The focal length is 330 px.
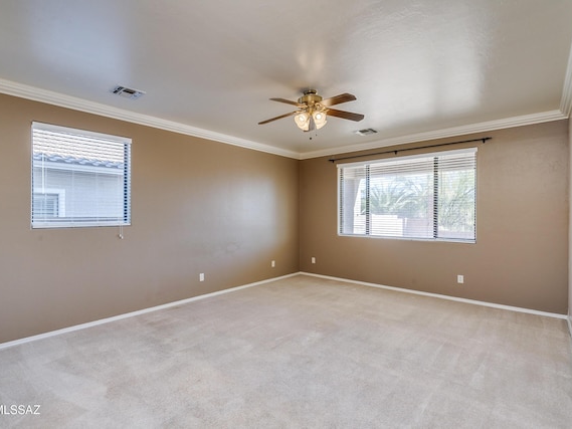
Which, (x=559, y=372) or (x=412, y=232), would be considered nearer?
(x=559, y=372)

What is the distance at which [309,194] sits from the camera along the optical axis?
6.72 metres

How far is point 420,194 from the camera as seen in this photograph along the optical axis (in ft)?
17.5

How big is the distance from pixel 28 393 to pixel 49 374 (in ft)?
0.88

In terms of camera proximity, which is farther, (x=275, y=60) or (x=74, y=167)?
(x=74, y=167)

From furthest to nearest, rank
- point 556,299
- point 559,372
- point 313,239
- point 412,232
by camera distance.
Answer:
point 313,239 > point 412,232 > point 556,299 > point 559,372

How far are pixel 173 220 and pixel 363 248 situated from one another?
130 inches

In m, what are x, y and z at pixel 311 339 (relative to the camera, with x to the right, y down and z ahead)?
(0.26, 1.29, 3.39)

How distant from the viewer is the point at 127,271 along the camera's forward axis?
4060mm

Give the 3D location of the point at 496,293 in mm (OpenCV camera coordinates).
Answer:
(2887, 1094, 4576)

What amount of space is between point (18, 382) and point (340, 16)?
11.8 feet

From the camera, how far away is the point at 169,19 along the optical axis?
85.1 inches

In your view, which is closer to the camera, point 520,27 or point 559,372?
point 520,27

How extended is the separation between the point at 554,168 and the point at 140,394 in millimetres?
5110

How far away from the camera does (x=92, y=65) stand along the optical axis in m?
2.79

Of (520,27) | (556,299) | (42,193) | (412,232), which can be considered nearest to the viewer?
(520,27)

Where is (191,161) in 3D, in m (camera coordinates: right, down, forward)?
(-1.41, -0.79, 4.80)

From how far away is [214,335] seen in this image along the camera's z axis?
3.46 metres

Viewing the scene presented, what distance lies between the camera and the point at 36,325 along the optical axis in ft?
10.9

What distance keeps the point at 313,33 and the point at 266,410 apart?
2658 mm

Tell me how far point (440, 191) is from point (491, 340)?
2392 millimetres

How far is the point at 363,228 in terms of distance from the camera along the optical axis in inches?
236

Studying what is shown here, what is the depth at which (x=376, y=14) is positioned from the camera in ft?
7.03
